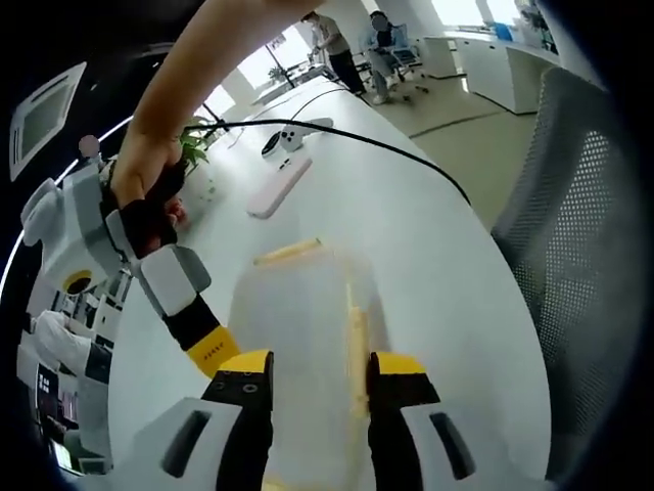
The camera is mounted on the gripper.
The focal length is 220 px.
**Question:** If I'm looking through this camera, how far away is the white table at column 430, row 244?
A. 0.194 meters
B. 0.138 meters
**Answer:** A

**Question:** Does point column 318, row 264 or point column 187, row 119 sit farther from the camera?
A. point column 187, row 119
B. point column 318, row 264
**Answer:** B

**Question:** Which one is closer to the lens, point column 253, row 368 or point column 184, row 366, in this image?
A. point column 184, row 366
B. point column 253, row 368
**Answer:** B

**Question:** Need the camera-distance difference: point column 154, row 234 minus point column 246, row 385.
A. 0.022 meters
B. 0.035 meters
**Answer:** A

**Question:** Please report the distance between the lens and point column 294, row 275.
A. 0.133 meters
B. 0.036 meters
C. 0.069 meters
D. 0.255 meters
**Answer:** D

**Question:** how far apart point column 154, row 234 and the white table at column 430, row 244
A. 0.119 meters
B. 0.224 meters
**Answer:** B

